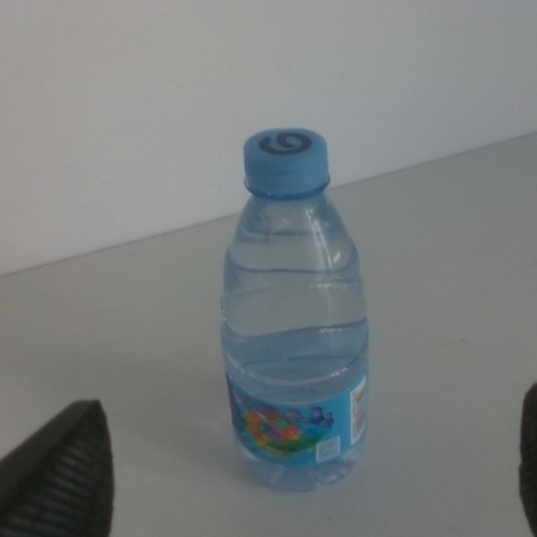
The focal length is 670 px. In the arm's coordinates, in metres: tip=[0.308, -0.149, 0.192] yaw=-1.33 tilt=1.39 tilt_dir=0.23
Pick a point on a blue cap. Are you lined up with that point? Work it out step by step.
Blue cap: at (287, 151)
Where the gripper would land, going straight down: below the image
Gap right in the image: about -0.007 m
Gap up in the image: about 0.141 m
Image right, in the arm's axes = (cos(yaw), sin(yaw)) = (cos(-1.33), sin(-1.33)) = (0.238, -0.971)
Image up, in the arm's axes = (-sin(yaw), cos(yaw)) = (0.971, 0.238)
Move = gap right * image right + gap up * image up = -0.007 * (0.238, -0.971) + 0.141 * (0.971, 0.238) = (0.135, 0.040) m
Goal = tip + move = (0.308, -0.149) + (0.135, 0.040) = (0.443, -0.109) m
Distance to move = sqrt(0.135^2 + 0.040^2) = 0.141 m
Lined up (within 0.02 m)? 0.141 >= 0.02, so no
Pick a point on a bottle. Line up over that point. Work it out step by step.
Bottle: at (313, 430)
Where the gripper would land, going straight down: below the image
Gap right in the image: about 0.006 m
Gap up in the image: about 0.124 m
Image right, in the arm's axes = (cos(yaw), sin(yaw)) = (cos(-1.33), sin(-1.33)) = (0.238, -0.971)
Image up, in the arm's axes = (-sin(yaw), cos(yaw)) = (0.971, 0.238)
Move = gap right * image right + gap up * image up = 0.006 * (0.238, -0.971) + 0.124 * (0.971, 0.238) = (0.122, 0.024) m
Goal = tip + move = (0.308, -0.149) + (0.122, 0.024) = (0.430, -0.125) m
Distance to move = sqrt(0.122^2 + 0.024^2) = 0.124 m
Lined up before the move (within 0.02 m)? 0.124 >= 0.02, so no
